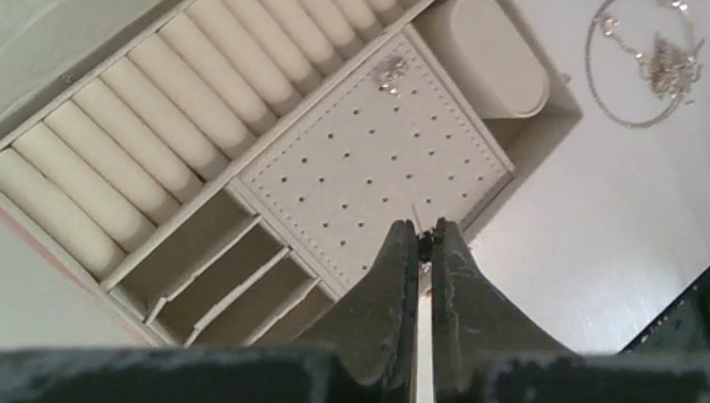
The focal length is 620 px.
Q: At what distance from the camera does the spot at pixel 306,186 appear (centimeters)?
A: 28.0 centimeters
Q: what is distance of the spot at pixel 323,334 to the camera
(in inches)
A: 3.3 inches
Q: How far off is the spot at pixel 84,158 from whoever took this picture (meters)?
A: 0.252 meters
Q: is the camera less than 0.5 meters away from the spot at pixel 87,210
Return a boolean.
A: true
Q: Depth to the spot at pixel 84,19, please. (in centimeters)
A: 23.6 centimeters
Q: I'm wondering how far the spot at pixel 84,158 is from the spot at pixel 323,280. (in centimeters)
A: 10.9 centimeters
